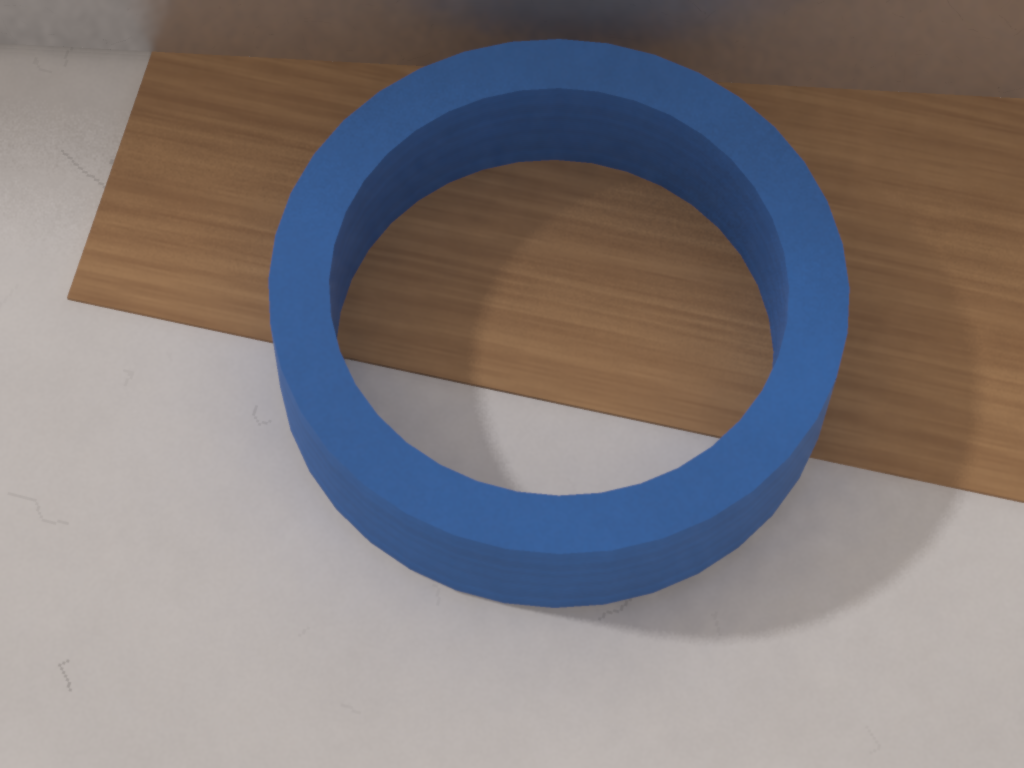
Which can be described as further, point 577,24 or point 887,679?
point 577,24

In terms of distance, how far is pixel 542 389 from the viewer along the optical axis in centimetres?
43.4

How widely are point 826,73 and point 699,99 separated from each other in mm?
36

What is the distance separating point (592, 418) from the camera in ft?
1.419

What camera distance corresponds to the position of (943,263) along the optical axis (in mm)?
446

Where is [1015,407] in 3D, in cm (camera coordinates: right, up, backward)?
(8.7, -0.4, -43.4)

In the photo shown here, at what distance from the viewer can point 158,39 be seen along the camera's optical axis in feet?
1.505

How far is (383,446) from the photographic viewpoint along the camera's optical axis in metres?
0.402

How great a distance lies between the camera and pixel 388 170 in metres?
0.431

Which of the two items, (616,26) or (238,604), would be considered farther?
(616,26)

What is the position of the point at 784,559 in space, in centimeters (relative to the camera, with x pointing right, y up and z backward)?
(4.6, -2.9, -42.2)

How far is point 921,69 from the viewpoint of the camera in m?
0.454

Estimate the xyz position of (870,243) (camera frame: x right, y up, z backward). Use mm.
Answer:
(64, 25, -447)

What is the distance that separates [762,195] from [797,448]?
4.6 centimetres

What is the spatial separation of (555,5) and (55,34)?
0.304 ft

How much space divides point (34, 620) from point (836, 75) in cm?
17.3

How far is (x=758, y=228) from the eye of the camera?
1.413 ft

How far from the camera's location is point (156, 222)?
1.467 feet

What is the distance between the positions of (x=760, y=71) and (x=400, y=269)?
7.6 cm

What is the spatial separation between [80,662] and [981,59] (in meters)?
0.190
